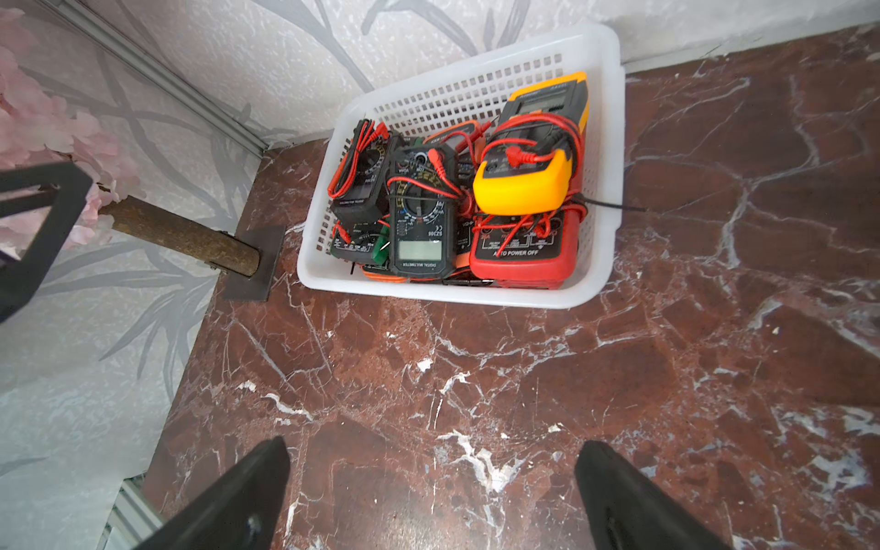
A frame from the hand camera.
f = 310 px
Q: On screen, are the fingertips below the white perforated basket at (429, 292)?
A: Yes.
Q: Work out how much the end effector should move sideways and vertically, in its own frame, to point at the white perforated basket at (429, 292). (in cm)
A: The gripper should go 0.2 cm to the left and 5.5 cm down.
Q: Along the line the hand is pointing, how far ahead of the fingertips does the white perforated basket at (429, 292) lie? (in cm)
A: 19.3 cm or so.
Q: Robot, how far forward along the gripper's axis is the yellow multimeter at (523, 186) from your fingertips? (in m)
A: Approximately 0.152 m.
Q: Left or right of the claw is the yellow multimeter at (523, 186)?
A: That's right.
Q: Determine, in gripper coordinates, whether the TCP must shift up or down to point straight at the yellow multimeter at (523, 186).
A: To aim directly at the yellow multimeter at (523, 186), the end effector must shift, in its own frame, up.
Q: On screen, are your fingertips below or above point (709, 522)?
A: The fingertips appear above point (709, 522) in the photo.
